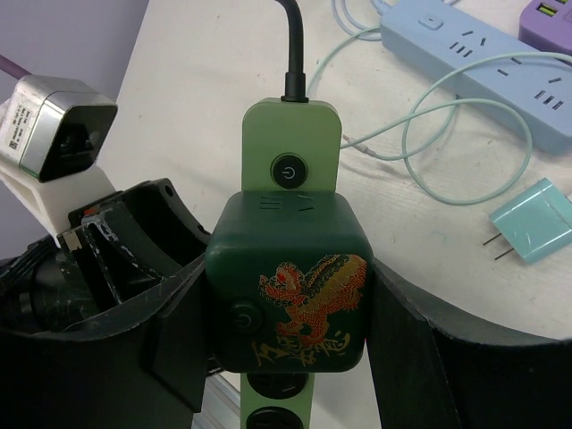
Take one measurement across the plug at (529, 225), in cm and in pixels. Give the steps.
True span ≈ 4.1 cm
Edge pixels: (512, 200), (549, 255)
Span in pixels = √((549 − 512)² + (255 − 200)²) = 66 px
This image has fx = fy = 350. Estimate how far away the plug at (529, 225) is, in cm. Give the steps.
Depth = focal length × true span ÷ span in pixels = 350 × 4.1 ÷ 66 = 21.7 cm
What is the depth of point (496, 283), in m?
0.254
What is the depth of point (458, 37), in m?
0.254
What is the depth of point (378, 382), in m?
0.117
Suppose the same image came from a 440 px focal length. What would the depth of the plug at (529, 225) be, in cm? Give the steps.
Depth = focal length × true span ÷ span in pixels = 440 × 4.1 ÷ 66 = 27.3 cm
